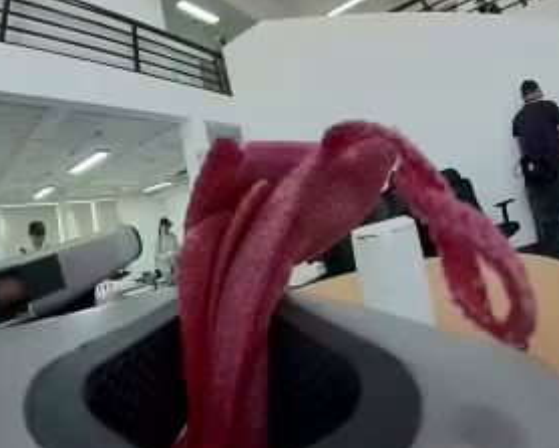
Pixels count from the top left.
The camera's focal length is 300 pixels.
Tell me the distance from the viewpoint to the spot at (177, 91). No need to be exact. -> 331 cm
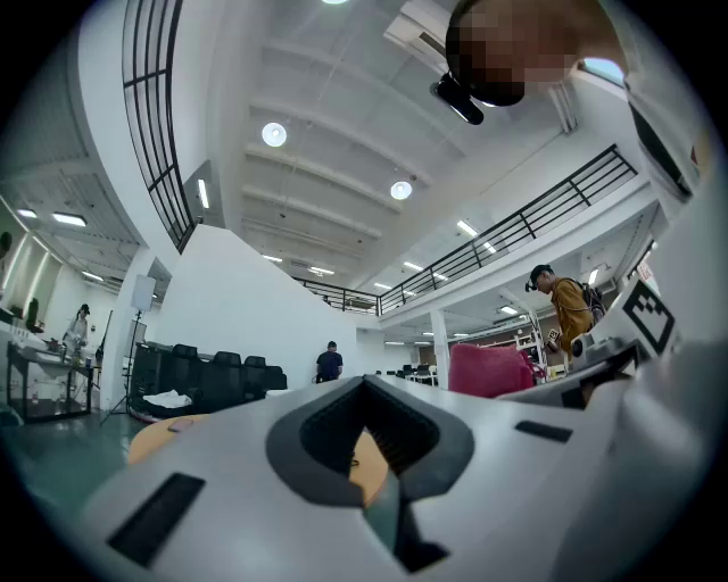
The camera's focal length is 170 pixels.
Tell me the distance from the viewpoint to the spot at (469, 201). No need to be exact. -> 438 cm
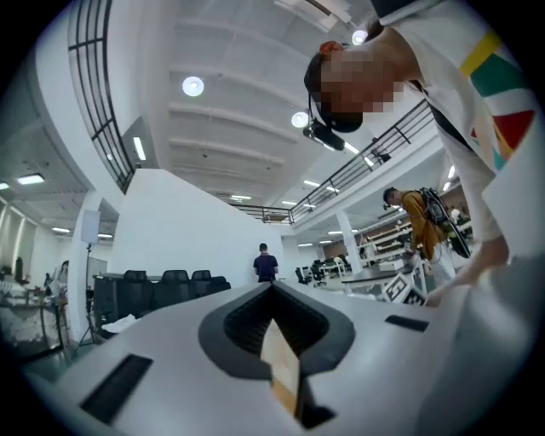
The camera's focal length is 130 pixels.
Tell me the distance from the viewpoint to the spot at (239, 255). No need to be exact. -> 298 cm
